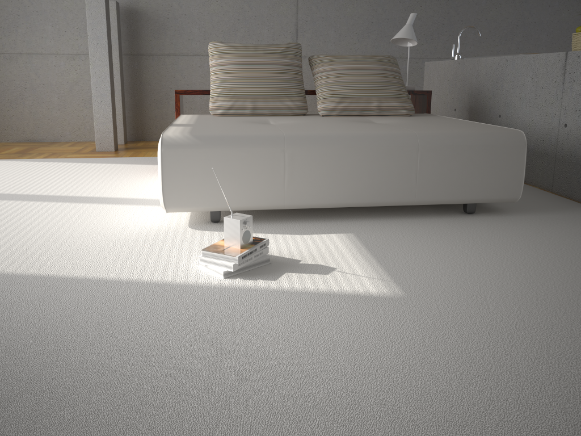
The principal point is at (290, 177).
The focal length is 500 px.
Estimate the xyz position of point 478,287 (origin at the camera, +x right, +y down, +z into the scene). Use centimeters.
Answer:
(76, 44, 202)

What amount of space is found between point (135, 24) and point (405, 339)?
5.73 metres

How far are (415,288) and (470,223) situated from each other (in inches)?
41.7

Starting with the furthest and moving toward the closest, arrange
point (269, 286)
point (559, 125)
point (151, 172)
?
1. point (151, 172)
2. point (559, 125)
3. point (269, 286)

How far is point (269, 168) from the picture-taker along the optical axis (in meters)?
2.78

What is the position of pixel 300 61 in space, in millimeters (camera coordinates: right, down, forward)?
(84, -985, 4230)

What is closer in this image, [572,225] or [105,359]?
[105,359]

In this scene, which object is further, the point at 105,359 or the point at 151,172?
the point at 151,172

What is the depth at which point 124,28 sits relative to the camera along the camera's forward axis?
20.5 feet

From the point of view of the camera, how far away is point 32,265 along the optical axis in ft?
7.28

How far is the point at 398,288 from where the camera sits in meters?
2.00

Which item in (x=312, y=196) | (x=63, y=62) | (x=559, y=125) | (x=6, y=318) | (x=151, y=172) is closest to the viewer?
(x=6, y=318)

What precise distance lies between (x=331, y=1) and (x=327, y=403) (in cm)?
599

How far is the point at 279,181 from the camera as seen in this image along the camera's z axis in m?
2.80

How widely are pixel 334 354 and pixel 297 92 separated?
280 cm

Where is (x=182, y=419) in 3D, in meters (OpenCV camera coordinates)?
(-0.26, 0.59, 1.23)

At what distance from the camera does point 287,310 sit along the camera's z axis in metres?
1.81

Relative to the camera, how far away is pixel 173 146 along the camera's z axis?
269 centimetres

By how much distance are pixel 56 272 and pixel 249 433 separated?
1341 mm

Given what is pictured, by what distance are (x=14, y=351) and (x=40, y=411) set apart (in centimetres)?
36

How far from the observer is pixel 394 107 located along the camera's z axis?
13.1 ft

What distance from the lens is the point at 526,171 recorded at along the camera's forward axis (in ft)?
13.2

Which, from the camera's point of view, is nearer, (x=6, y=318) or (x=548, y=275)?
(x=6, y=318)
